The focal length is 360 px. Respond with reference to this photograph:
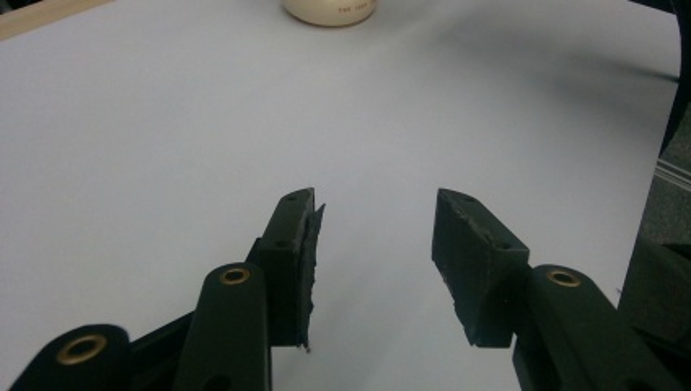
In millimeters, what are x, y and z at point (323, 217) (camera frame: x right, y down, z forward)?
(-14, 14, 224)

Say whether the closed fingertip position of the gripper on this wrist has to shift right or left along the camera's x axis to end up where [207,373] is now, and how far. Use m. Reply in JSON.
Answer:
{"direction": "left", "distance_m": 0.029}

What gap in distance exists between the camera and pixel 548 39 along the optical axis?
370 millimetres

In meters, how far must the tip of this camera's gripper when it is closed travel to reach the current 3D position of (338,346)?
0.097

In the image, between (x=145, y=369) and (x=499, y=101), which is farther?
(x=499, y=101)

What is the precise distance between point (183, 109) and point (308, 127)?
0.099 metres

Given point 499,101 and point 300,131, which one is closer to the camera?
point 300,131

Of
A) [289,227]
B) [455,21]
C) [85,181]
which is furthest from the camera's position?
[455,21]

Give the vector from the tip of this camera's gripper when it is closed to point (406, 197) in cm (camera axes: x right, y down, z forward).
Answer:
(3.1, -0.6, 12.4)

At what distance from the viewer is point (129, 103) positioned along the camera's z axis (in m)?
0.275

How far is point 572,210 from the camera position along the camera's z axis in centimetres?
24.0

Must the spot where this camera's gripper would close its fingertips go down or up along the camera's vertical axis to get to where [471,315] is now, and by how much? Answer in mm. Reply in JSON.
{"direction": "down", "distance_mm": 20}

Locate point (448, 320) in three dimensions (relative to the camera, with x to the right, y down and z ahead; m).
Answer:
(0.056, 0.067, 0.191)

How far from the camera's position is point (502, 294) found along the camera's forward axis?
0.074 metres

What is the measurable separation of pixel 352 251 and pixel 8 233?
0.200 m

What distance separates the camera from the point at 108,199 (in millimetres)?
222

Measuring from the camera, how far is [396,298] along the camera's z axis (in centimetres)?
19.6

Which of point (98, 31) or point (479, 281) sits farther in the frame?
point (98, 31)

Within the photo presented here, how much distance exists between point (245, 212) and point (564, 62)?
0.338 m

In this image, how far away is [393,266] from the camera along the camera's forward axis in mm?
208

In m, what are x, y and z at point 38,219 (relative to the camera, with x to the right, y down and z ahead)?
(-0.185, 0.014, 0.211)

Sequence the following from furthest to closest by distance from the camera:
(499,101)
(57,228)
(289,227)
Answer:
1. (499,101)
2. (57,228)
3. (289,227)

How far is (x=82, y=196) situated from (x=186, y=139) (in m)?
0.074

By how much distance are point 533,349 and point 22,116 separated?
13.63 inches

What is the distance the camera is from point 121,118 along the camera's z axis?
265mm

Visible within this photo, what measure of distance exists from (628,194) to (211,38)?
371mm

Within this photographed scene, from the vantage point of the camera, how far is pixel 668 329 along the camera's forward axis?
0.278 meters
